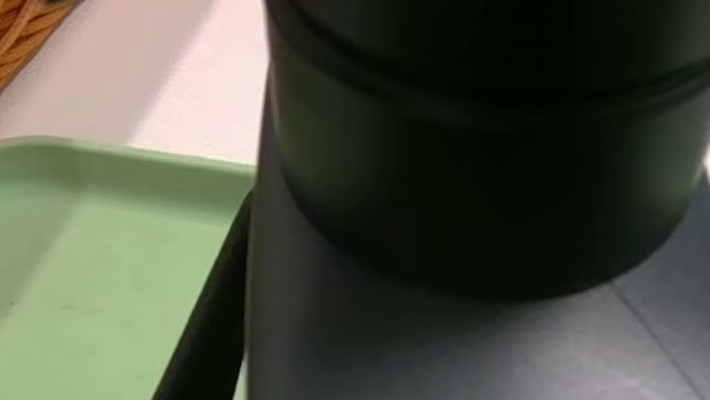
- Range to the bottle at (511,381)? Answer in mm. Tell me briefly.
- 67 mm from the camera.
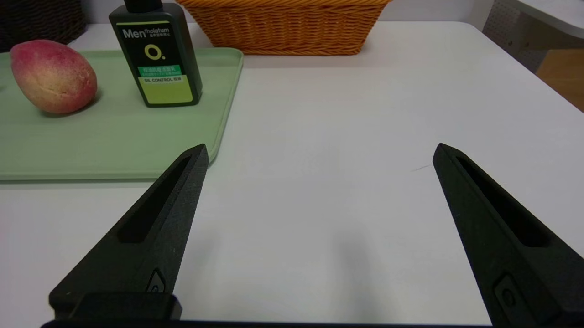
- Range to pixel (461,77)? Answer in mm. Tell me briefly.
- 396 mm from the camera.
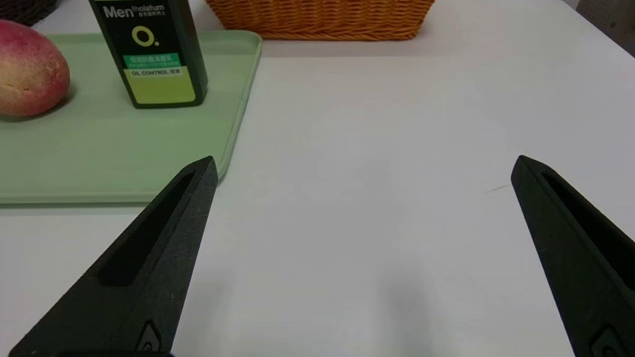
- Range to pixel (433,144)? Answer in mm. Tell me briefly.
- 302 mm from the camera.
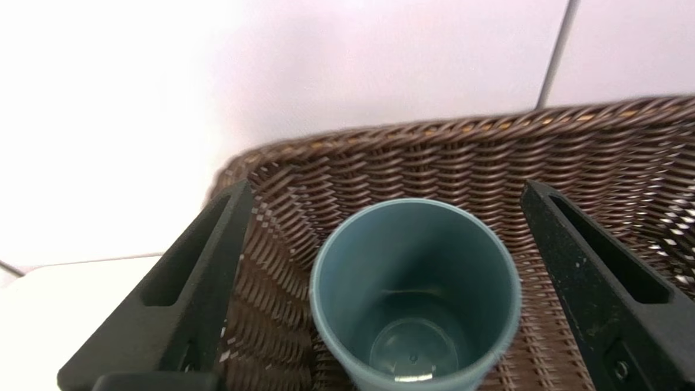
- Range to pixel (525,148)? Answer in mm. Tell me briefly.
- 209 mm from the camera.
